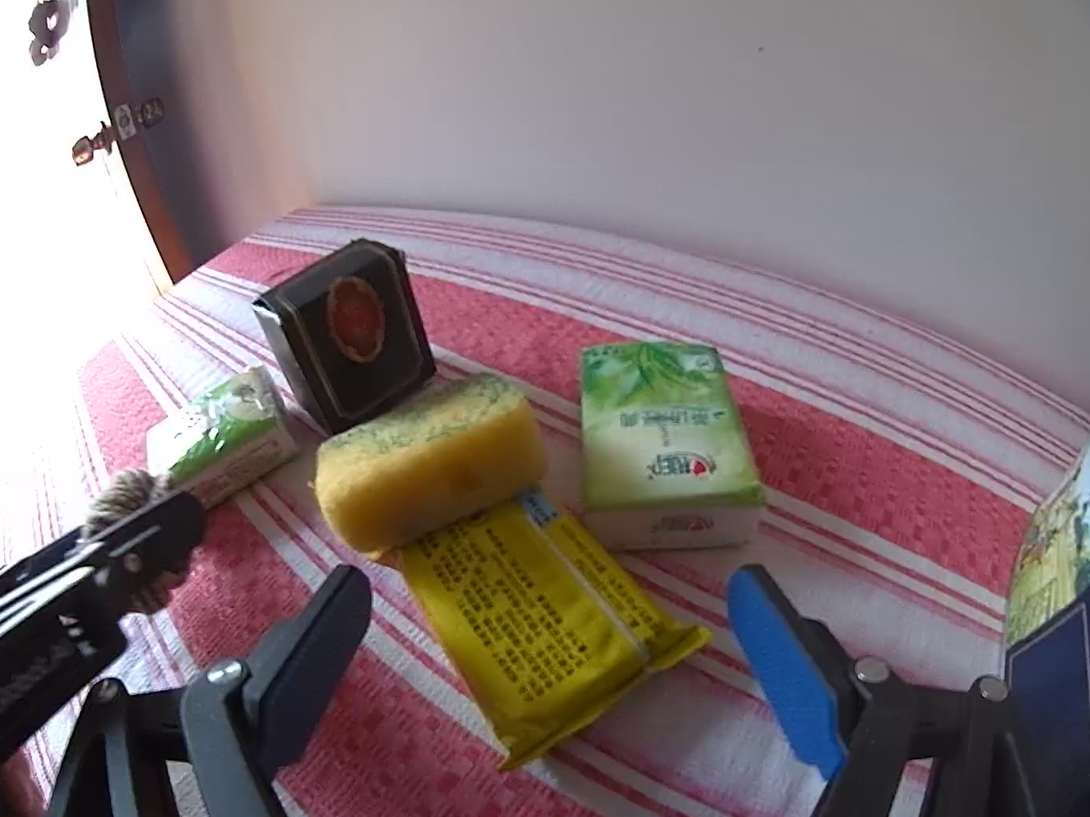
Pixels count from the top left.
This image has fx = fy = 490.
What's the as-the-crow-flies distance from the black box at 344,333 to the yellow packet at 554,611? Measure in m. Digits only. 0.12
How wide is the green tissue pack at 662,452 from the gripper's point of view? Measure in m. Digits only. 0.05
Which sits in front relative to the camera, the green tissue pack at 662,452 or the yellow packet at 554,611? yellow packet
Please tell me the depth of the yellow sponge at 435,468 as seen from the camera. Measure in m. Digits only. 0.12
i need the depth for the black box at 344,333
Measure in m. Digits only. 0.17
